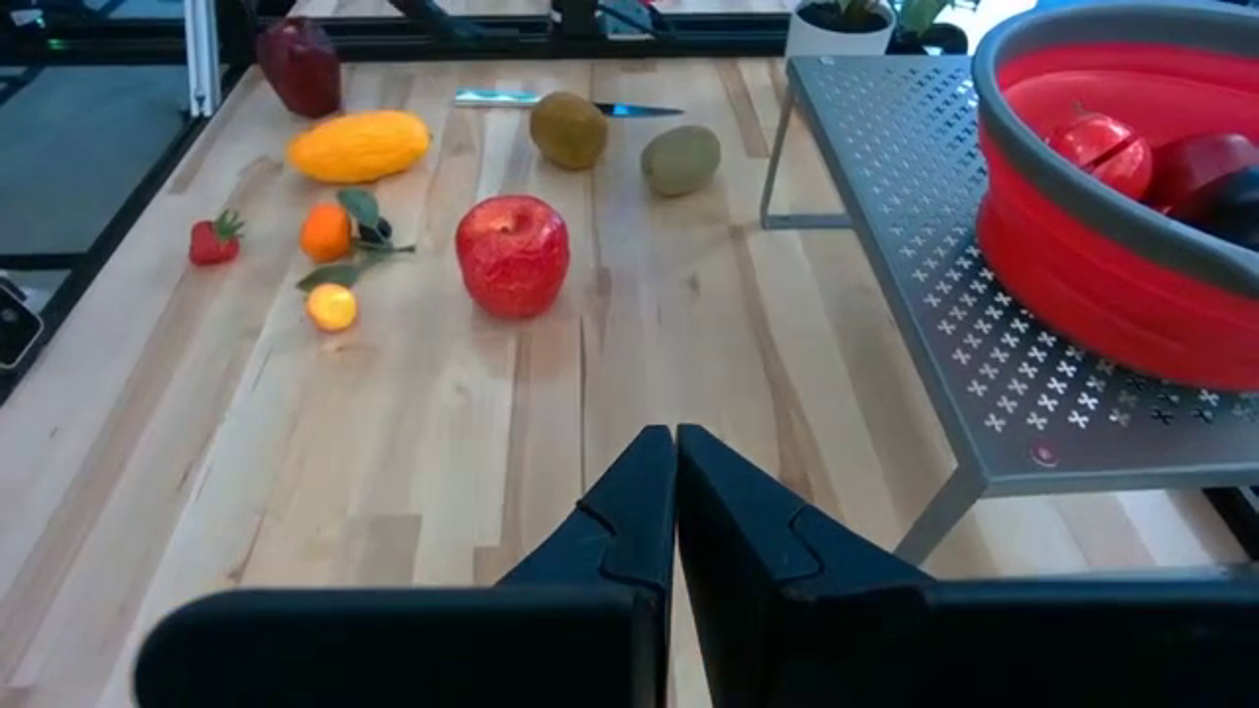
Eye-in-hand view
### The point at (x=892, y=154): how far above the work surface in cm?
13.5

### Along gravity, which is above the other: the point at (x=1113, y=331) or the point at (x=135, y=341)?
point at (x=1113, y=331)

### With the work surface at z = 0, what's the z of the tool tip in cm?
23.1

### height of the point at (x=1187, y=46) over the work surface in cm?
20.1

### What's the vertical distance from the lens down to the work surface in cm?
32.6

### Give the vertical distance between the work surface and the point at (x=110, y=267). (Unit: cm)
0.0

